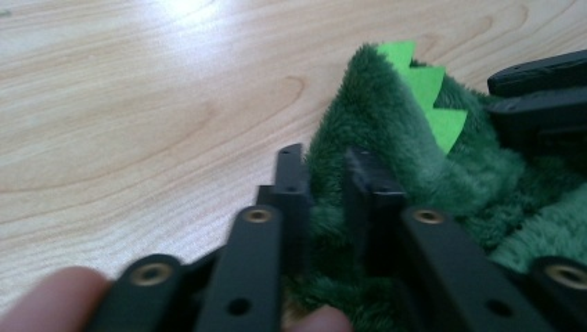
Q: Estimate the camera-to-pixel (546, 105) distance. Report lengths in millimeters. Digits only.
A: 93
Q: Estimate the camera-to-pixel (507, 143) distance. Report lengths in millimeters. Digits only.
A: 104
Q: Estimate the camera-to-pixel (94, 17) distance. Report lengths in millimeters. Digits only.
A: 137
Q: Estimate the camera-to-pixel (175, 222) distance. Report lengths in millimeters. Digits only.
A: 105
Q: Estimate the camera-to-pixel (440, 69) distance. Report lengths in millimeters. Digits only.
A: 100
